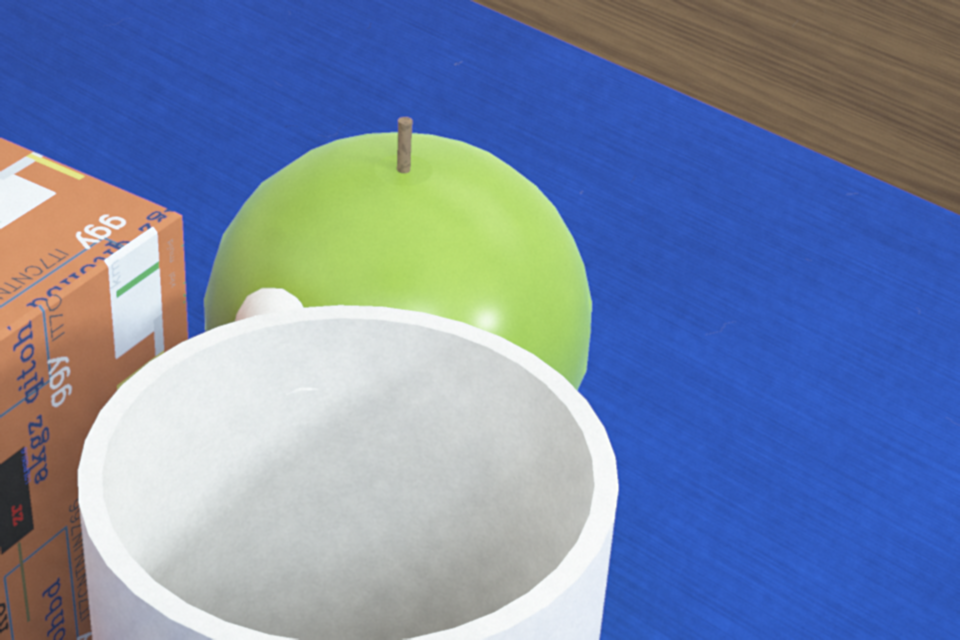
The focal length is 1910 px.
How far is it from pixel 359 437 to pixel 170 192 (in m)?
0.181

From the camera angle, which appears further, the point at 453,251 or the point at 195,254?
the point at 195,254

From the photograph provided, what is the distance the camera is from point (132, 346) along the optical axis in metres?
0.306

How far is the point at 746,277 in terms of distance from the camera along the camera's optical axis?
17.23 inches

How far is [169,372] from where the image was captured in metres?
0.263

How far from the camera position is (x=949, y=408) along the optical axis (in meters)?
0.403

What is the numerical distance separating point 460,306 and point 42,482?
7.6cm

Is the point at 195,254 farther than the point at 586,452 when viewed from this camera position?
Yes

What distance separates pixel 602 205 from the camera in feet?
1.505

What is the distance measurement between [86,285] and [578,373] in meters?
0.101

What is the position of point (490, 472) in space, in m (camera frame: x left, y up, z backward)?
(-0.002, -0.023, -0.283)

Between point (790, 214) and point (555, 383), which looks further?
point (790, 214)

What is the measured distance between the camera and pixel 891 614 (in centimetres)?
35.3

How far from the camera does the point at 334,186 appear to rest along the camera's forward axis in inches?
13.33

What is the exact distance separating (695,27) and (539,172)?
6.509 ft

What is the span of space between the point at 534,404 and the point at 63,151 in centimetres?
23.1

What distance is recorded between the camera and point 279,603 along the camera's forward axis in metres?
0.305

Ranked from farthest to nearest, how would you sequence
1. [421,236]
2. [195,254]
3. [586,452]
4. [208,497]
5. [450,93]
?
[450,93]
[195,254]
[421,236]
[208,497]
[586,452]

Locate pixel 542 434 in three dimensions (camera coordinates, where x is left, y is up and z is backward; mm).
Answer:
(-9, -16, -270)

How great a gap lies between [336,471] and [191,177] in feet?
0.602

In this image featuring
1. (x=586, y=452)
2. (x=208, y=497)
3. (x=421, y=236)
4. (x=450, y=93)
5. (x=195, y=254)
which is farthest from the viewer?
(x=450, y=93)

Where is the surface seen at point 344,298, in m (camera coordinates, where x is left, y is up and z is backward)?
(0.023, 0.004, -0.327)

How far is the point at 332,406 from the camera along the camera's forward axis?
284 millimetres
